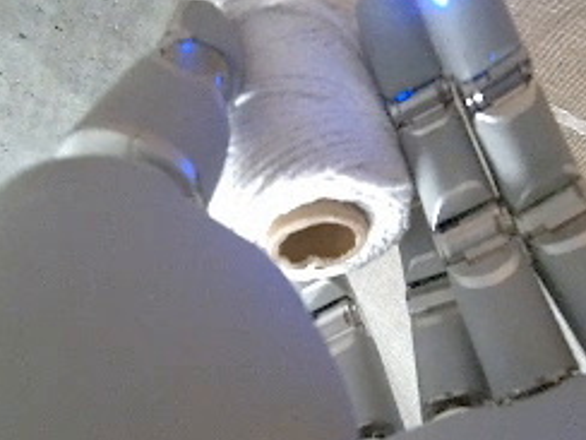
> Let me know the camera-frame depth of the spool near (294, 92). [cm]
Estimated at 12.0 cm.
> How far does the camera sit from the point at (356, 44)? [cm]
Approximately 13.4 cm.
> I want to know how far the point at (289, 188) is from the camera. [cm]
About 11.2 cm from the camera.
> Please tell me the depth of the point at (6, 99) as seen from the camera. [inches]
Approximately 39.2 in.
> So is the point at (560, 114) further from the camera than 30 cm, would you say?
Yes.
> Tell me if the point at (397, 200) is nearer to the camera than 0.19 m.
Yes.
